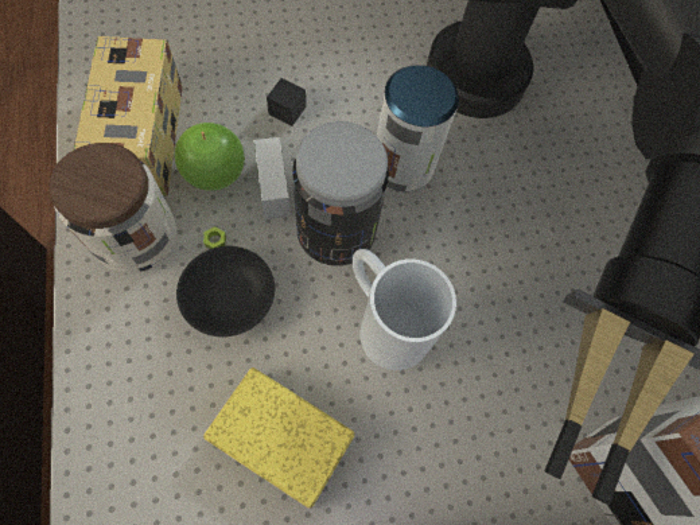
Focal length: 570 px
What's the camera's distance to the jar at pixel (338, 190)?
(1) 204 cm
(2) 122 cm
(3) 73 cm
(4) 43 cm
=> (4) 43 cm
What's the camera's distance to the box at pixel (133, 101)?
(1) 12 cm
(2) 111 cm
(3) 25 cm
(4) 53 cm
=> (4) 53 cm
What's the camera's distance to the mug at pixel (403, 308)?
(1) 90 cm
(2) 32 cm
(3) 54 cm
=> (3) 54 cm
